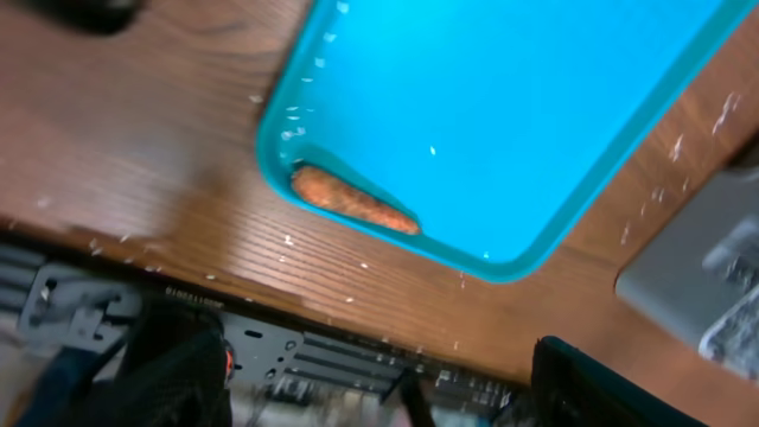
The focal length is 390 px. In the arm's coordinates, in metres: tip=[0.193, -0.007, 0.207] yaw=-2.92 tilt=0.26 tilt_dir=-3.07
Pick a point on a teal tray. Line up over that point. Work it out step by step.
Teal tray: at (476, 106)
Going straight down, the gripper lands at: (303, 123)
Offset right in the picture ≈ 0.137 m
Offset up in the picture ≈ 0.006 m
Picture right, in the arm's axes = (cos(yaw), sin(yaw)) = (cos(-2.92), sin(-2.92)) = (-0.976, -0.220)
Picture up, in the arm's axes = (-sin(yaw), cos(yaw)) = (0.220, -0.976)
Move = offset right · picture right + offset up · picture up = 0.137 · (-0.976, -0.220) + 0.006 · (0.220, -0.976) = (-0.132, -0.036) m
Target = tip + move = (0.193, -0.007) + (-0.132, -0.036) = (0.061, -0.043) m
Length of the move = √((-0.132)² + (-0.036)²) = 0.137 m
Lined up already (within 0.02 m)? 0.137 ≥ 0.02, so no
